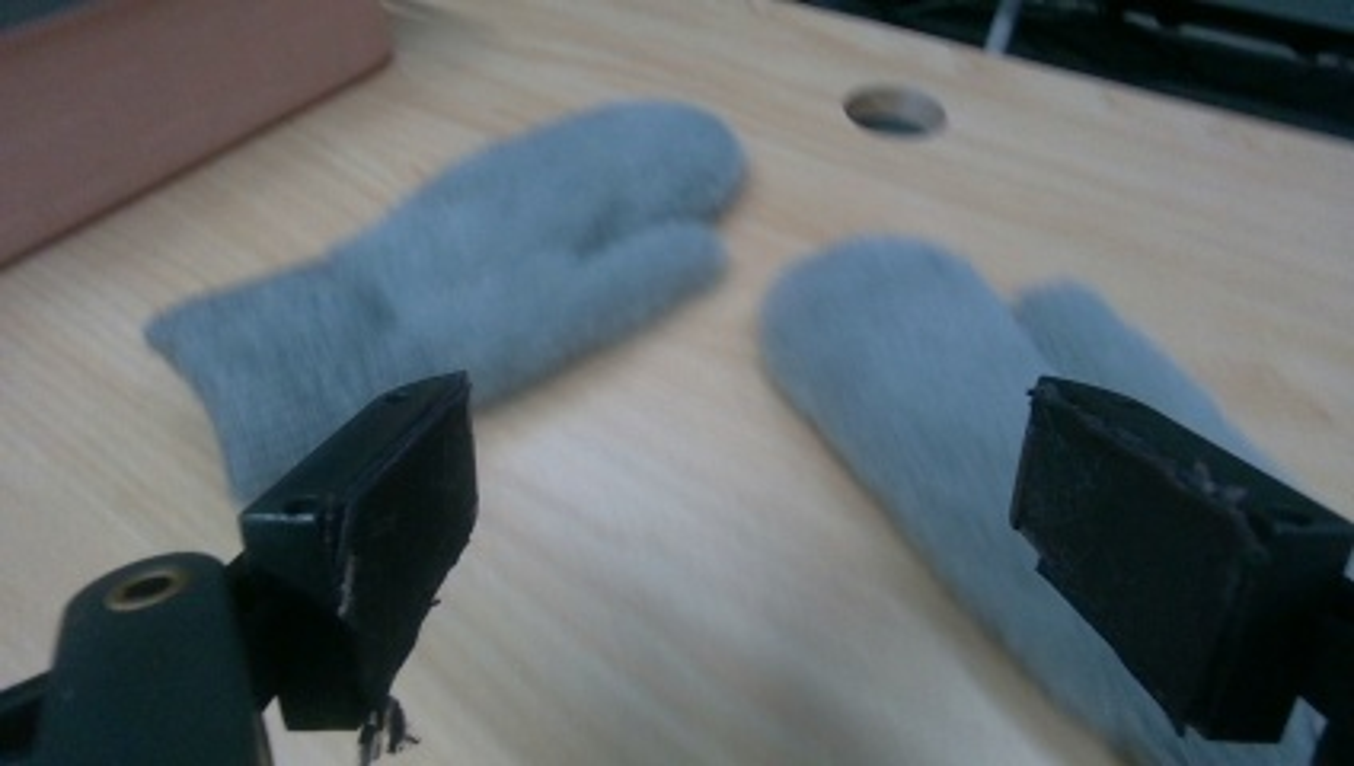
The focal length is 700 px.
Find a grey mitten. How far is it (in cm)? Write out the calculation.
Pixel: (550, 244)
Opposite edges: (210, 414), (739, 150)
Apparent size = sqrt((739 - 210)^2 + (414 - 150)^2) = 591 px
Physical size: about 21.0 cm
Depth = focal length * physical size / apparent size = 700 * 21.0 / 591 = 24.9 cm
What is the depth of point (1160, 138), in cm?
32.8
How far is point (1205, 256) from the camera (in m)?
0.27
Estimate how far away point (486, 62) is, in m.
0.38
